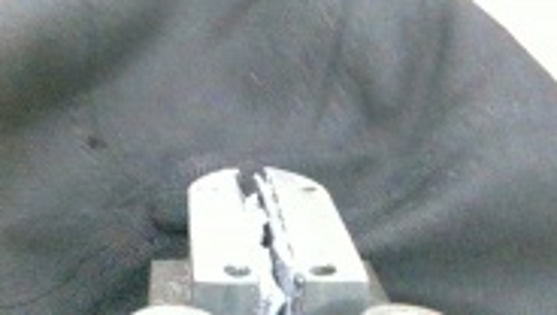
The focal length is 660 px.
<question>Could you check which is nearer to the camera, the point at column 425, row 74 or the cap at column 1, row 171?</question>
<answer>The cap at column 1, row 171</answer>
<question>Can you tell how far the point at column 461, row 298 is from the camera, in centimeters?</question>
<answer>16.1 centimeters</answer>
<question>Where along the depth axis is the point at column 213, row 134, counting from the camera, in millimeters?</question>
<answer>181 millimeters</answer>
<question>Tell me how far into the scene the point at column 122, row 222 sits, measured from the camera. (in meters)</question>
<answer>0.165 meters</answer>
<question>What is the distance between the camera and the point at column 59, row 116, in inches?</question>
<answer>6.7 inches</answer>
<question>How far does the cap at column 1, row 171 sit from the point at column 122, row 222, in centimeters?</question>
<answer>3.4 centimeters</answer>
